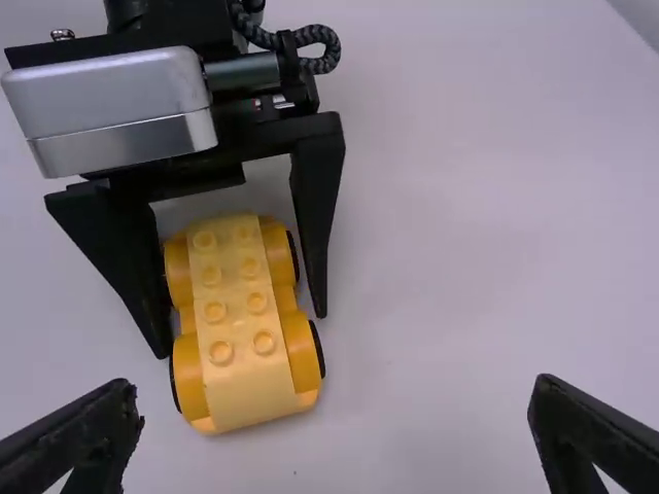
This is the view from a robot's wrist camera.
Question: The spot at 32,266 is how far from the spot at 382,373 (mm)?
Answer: 184 mm

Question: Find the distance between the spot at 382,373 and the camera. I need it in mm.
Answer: 191 mm

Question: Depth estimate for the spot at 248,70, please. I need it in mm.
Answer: 133 mm

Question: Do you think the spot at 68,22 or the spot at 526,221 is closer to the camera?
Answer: the spot at 526,221

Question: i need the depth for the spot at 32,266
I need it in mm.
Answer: 204 mm

